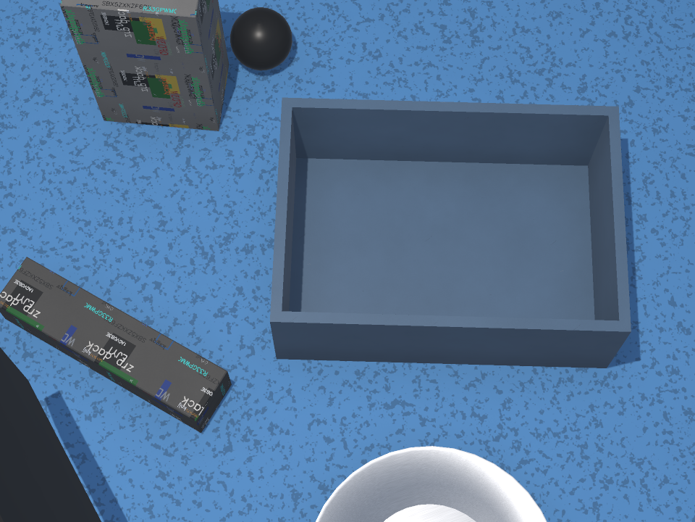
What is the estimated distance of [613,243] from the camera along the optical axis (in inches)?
35.79

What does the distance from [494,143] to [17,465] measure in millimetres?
543

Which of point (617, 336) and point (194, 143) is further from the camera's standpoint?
point (194, 143)

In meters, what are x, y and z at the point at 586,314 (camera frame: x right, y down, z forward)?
(0.184, 0.041, 0.975)

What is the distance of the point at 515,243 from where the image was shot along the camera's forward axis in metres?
0.996

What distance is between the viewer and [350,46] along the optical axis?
3.493 feet

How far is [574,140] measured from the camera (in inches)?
38.57

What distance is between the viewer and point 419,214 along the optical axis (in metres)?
1.005

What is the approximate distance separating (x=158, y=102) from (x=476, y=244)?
275mm

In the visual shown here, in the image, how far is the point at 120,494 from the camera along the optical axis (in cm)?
92.7

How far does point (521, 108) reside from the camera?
3.093 feet

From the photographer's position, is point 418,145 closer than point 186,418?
No

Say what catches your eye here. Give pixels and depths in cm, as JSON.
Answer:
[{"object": "ball", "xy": [260, 38], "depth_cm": 101.2}]

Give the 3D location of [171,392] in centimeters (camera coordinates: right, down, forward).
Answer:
(-12.7, 9.5, 91.6)

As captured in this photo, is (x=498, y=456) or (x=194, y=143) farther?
(x=194, y=143)

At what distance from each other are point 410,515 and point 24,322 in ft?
1.043

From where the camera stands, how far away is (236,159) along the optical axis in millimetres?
1026

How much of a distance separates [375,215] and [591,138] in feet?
0.587
